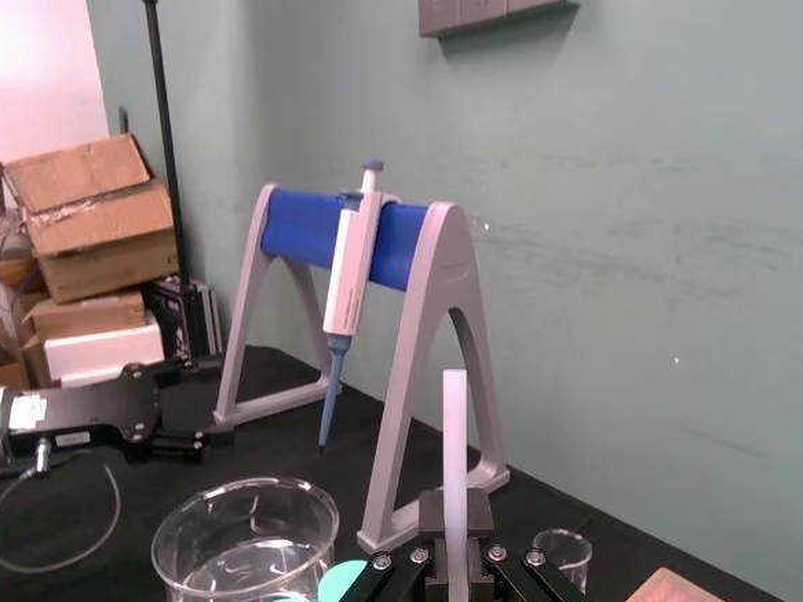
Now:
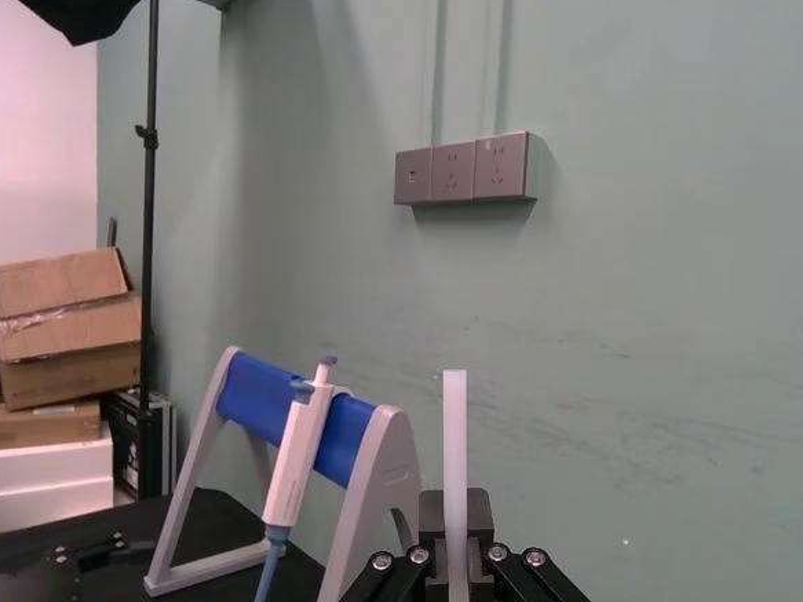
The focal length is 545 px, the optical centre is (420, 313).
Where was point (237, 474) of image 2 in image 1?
[282, 347]
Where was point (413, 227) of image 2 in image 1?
[441, 62]
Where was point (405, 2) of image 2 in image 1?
out of view
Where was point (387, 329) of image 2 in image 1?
[421, 179]
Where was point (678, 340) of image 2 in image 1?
[740, 143]
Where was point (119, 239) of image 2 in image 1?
[132, 129]
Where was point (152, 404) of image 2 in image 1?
[191, 283]
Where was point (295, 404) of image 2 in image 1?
[345, 212]
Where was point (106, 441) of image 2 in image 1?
[153, 327]
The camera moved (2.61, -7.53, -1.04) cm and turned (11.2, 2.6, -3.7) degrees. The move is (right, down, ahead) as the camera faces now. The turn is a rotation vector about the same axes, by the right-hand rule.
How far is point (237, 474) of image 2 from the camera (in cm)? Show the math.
In image 1: (282, 347)
Lens distortion: small
Corrected for the turn = (282, 347) rotated by (-11.2, -2.6, 3.7) degrees = (245, 447)
Disparity in y = 447 - 474 = -27 px
Pixels from centre = 447 - 313 = 134 px
Depth = (focal length * move down - pixels from centre * move ahead) / disparity = (545 * (-7.53) - 134 * (-1.04)) / (-27) = (-4103.85 - (-139.36)) / (-27) = -3964.49 / (-27) = 146.8 cm
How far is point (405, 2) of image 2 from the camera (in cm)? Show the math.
In image 1: out of view, so can't triangulate
Estimated depth ≈ 94.0 cm
